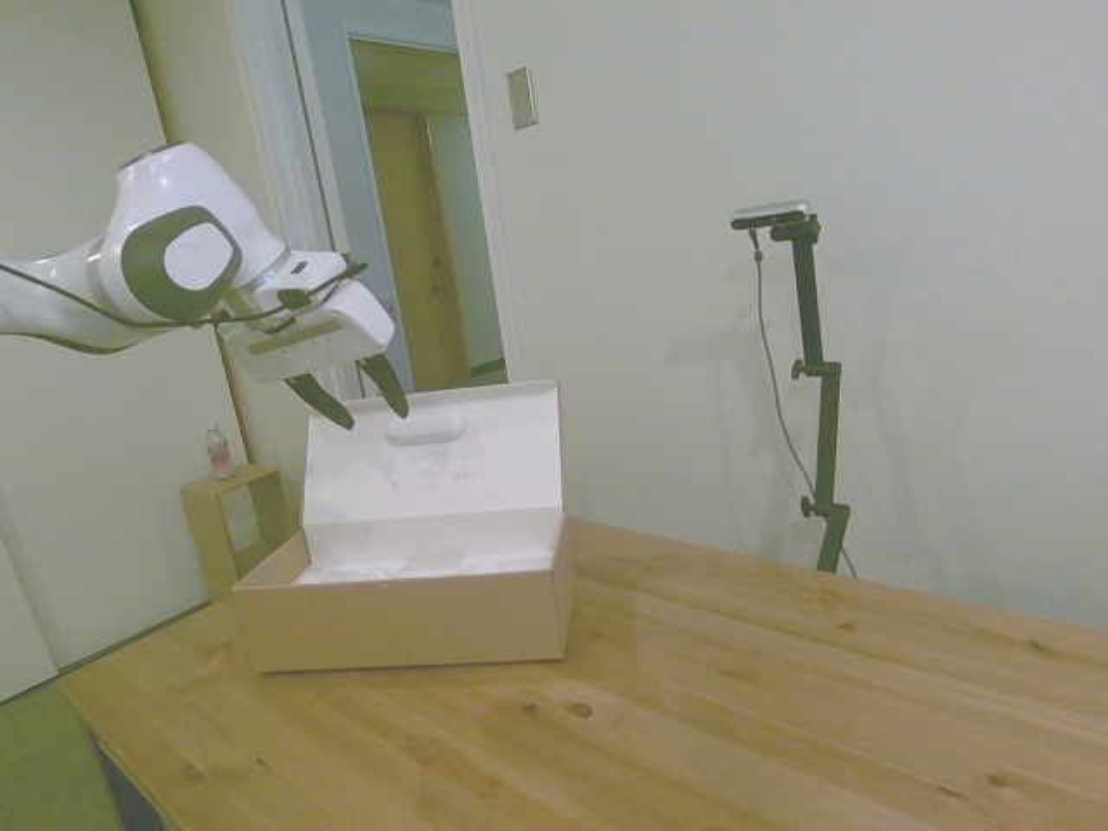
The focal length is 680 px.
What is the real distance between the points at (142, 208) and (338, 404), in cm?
30.8
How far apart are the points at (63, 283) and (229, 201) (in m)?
0.154
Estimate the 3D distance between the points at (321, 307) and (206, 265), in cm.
11.2
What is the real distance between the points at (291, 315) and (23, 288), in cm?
21.8
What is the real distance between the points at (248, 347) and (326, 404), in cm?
10.6
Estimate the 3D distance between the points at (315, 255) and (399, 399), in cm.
18.2
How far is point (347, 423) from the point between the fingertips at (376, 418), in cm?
4.1
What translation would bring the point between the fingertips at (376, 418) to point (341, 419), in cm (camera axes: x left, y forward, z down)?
4.3, 0.6, 0.2
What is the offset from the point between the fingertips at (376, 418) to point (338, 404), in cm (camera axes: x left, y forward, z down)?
4.7, 0.5, -1.7
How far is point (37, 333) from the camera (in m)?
0.597
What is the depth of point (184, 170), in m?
0.603
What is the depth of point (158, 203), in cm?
58.0
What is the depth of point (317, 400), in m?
0.801
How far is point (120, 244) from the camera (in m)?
0.550
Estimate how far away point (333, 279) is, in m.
0.670
